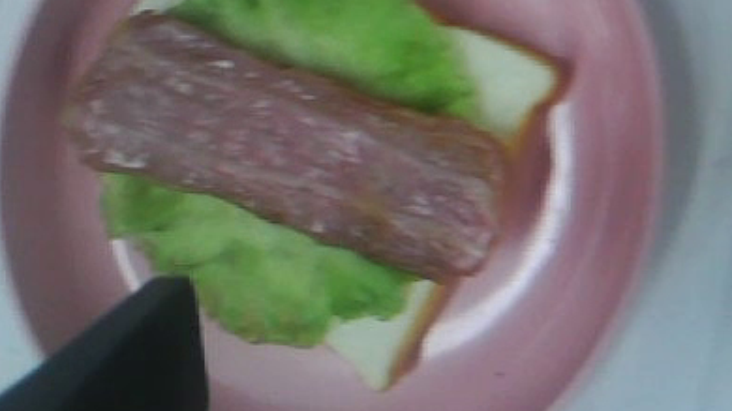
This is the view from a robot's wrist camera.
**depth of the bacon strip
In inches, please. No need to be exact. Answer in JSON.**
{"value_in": 11}

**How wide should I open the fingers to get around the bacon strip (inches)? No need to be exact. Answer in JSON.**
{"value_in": 2}

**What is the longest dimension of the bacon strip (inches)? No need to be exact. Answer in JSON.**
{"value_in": 5}

